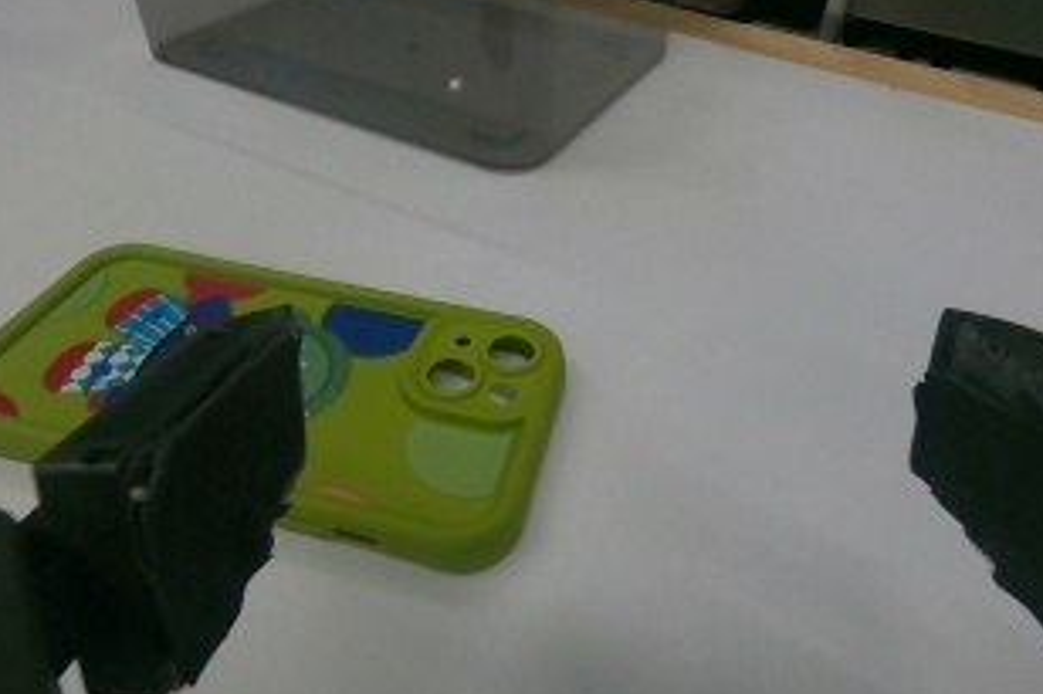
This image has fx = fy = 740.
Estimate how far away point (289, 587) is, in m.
0.161
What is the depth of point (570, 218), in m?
0.274
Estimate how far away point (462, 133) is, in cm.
29.2
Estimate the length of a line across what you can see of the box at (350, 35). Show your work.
Real size ≈ 25.0 cm
Endpoints: (147, 35), (662, 35)
Size in pixels = 662 − 147 = 515 px
